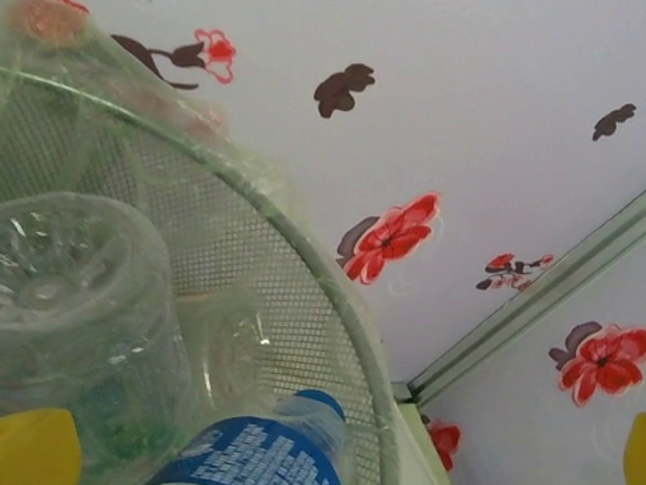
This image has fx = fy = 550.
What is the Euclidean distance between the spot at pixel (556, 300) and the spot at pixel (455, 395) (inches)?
7.8 in

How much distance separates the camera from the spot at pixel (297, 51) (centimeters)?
30.9 cm

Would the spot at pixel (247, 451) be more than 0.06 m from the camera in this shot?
yes

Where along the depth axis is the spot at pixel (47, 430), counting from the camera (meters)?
0.086 m

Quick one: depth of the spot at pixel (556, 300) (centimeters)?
64.9 cm

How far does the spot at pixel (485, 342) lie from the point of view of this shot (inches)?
27.7 in

